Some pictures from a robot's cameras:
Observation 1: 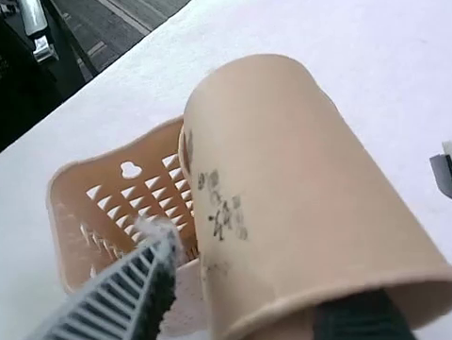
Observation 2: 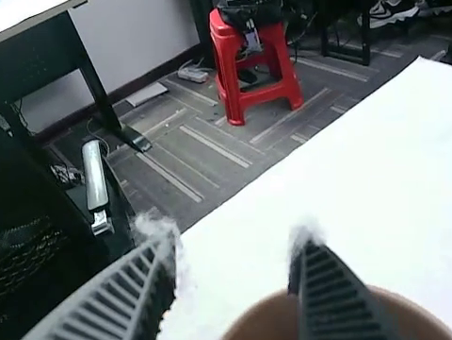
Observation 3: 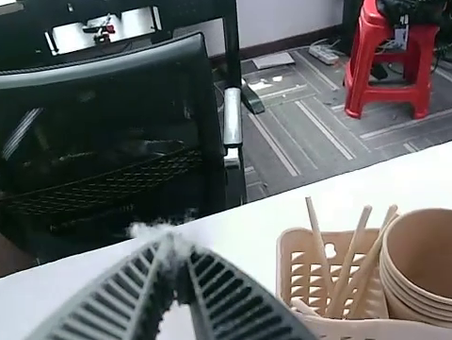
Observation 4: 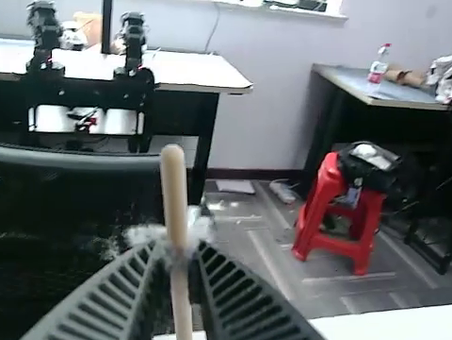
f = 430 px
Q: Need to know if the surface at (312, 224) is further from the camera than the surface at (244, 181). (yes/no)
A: No.
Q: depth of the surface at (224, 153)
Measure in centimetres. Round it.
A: 233
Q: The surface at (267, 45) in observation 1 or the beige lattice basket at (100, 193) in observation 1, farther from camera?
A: surface at (267, 45) in observation 1
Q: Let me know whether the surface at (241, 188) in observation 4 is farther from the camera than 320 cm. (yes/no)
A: No.
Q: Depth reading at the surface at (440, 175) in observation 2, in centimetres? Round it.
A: 42
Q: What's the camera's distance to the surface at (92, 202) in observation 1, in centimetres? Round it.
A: 24
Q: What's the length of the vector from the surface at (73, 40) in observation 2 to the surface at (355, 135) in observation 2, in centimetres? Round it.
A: 123
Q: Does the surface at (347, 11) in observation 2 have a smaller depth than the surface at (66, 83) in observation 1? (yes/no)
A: No.
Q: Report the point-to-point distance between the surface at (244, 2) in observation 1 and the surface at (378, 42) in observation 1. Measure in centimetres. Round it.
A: 12
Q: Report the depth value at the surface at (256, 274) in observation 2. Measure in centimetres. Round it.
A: 38
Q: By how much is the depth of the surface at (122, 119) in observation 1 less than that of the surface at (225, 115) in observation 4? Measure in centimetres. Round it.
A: 185
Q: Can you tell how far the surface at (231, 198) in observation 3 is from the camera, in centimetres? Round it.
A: 83
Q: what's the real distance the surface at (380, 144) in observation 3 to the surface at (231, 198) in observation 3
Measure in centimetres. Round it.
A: 107
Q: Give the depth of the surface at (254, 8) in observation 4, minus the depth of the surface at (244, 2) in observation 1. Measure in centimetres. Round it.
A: 159
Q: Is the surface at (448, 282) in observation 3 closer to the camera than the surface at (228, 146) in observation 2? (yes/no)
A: Yes.
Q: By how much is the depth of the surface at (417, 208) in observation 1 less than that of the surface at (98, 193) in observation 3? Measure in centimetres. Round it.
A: 42
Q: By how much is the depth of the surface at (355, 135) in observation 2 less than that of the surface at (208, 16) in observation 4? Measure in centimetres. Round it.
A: 148
